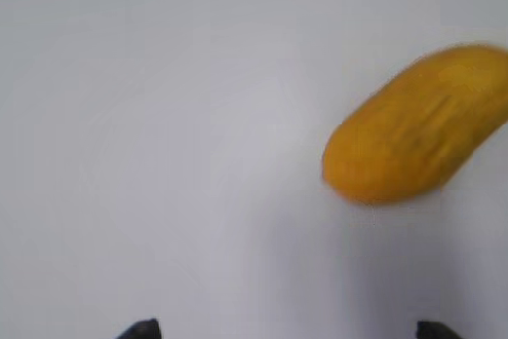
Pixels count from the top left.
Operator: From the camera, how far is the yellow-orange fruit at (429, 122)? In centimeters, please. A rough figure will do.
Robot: about 23 cm
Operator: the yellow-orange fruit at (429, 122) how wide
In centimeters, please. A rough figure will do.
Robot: about 5 cm
